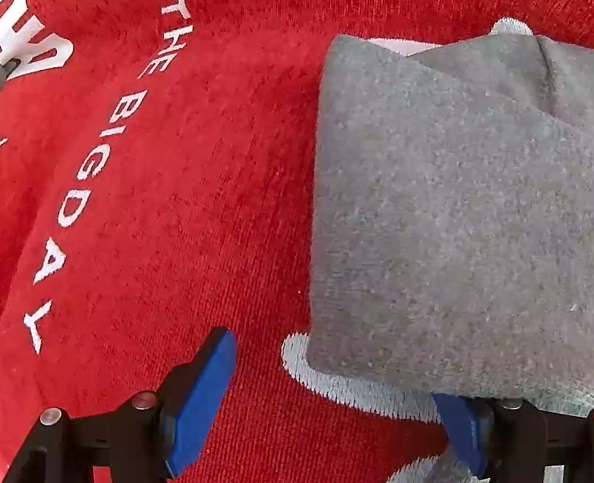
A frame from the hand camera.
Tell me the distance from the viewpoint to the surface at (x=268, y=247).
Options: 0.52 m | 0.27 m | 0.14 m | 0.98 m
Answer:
0.14 m
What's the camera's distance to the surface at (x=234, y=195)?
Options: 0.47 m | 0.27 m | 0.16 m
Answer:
0.16 m
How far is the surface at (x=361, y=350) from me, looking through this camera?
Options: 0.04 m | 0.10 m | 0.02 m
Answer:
0.10 m
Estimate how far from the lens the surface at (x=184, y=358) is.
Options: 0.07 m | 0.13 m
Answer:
0.13 m
